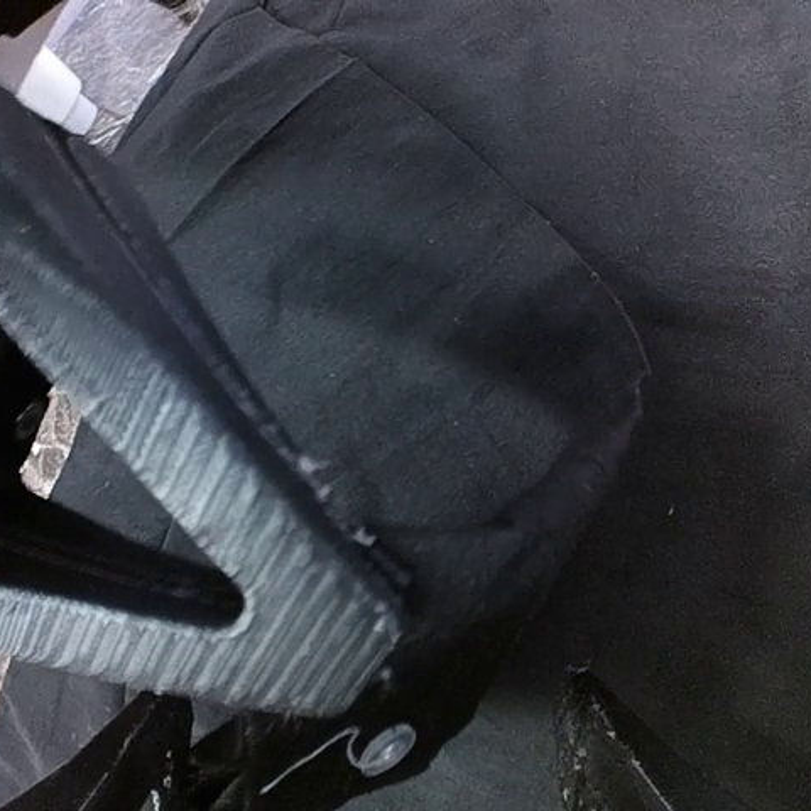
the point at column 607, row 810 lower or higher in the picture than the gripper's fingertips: Lower.
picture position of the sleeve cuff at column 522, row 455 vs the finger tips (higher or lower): Higher.
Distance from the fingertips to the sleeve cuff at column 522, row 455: 3.4 in.
